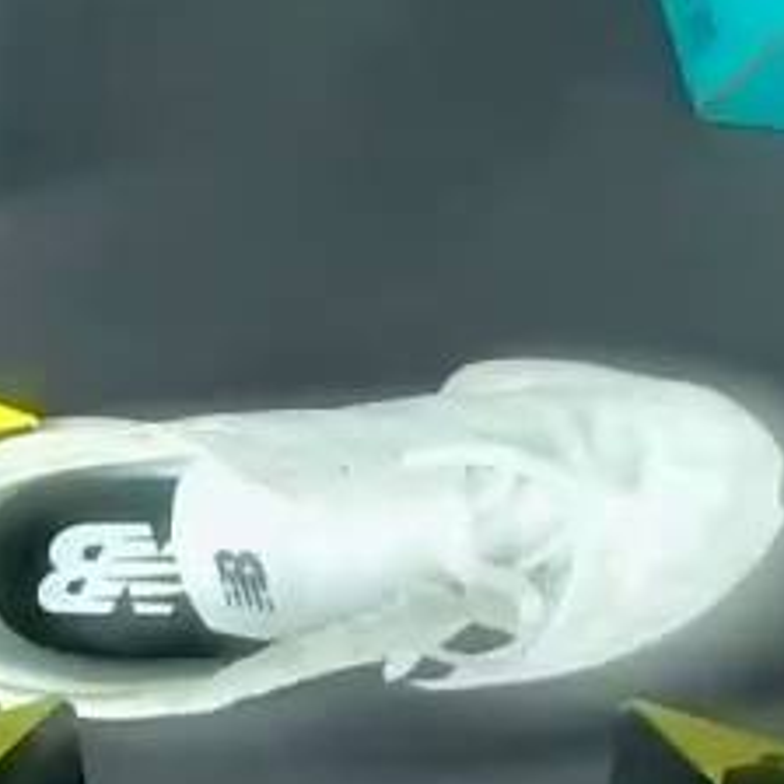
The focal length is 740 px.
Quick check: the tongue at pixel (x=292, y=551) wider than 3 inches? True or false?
False.
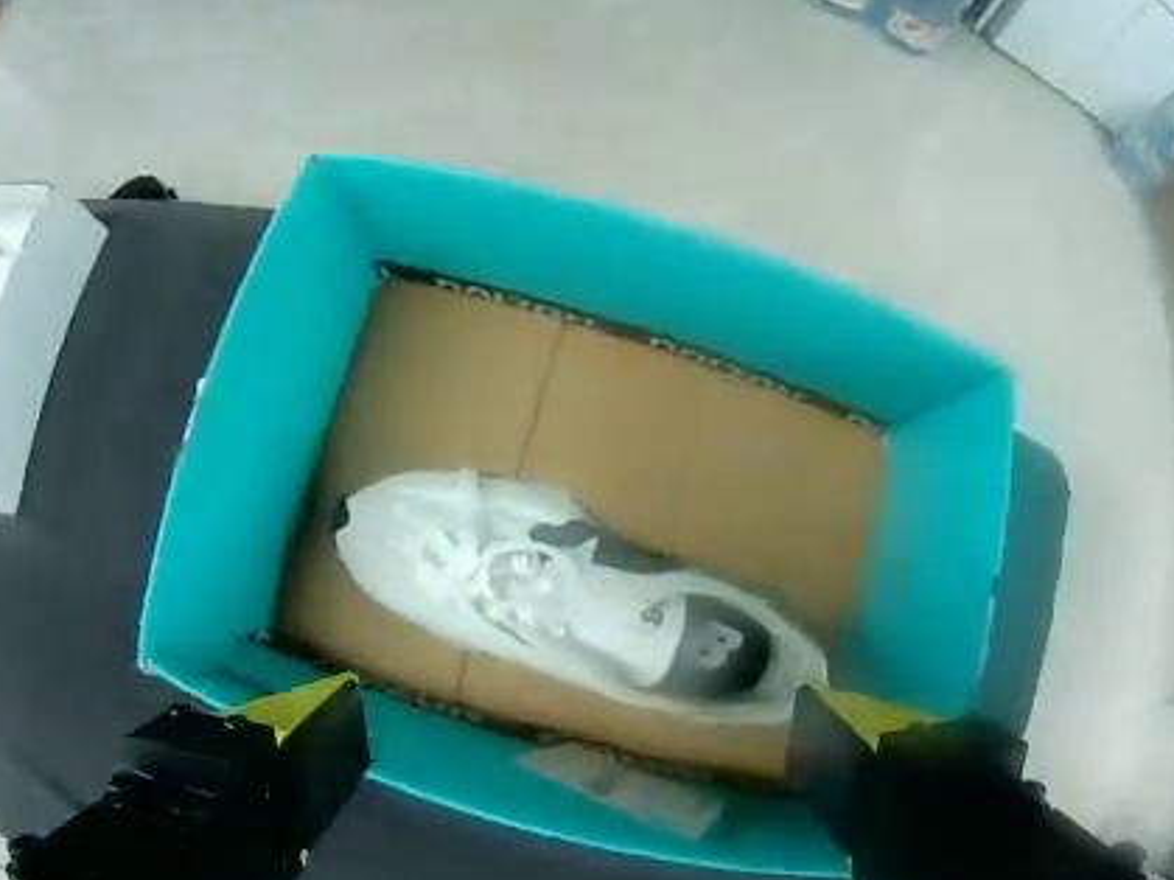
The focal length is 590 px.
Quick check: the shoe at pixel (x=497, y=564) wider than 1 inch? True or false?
True.
